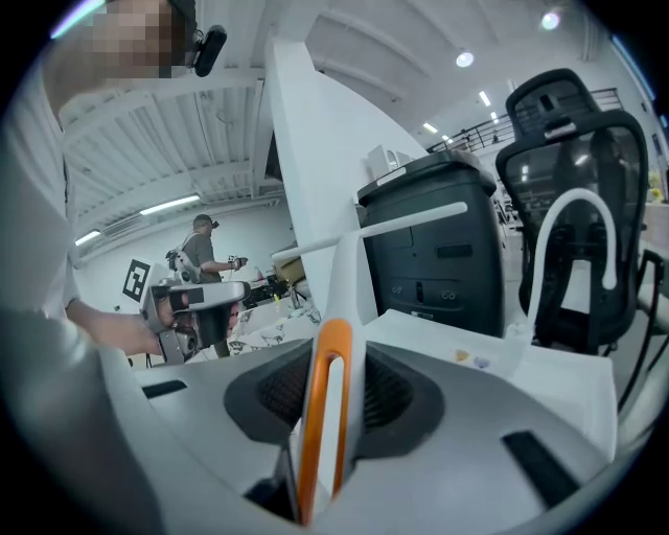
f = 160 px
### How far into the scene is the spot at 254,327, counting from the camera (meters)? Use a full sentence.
The picture puts the spot at 254,327 at a depth of 0.96 m.

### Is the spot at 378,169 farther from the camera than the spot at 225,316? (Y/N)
Y

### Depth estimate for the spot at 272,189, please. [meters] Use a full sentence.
The range from the camera to the spot at 272,189 is 3.22 m.

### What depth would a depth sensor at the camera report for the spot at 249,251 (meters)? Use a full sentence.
From the lens, the spot at 249,251 is about 3.41 m away.

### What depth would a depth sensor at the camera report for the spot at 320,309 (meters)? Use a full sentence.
From the viewpoint of this photo, the spot at 320,309 is 0.75 m away.

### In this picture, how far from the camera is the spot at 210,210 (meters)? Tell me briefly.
The spot at 210,210 is at a depth of 2.97 m.

